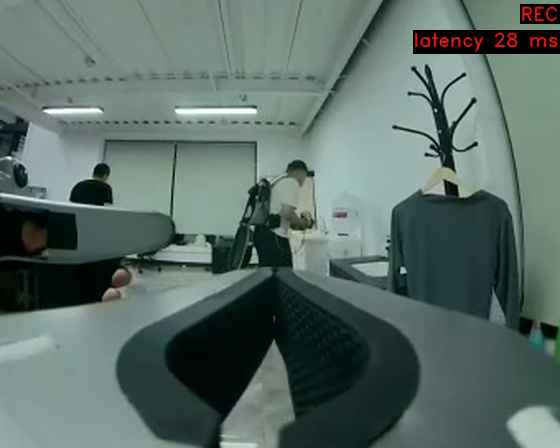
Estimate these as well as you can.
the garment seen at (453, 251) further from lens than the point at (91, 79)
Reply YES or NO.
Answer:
NO.
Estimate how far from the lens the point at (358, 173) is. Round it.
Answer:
Estimated at 2.7 m.
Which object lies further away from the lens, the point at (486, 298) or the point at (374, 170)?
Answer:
The point at (374, 170), by depth.
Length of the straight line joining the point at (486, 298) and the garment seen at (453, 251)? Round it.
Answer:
About 0.2 m.
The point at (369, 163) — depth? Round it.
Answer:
2.4 m from the camera.
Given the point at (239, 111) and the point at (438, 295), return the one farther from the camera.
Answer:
Probably the point at (239, 111).
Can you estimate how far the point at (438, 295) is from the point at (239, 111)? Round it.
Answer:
About 3.4 m.
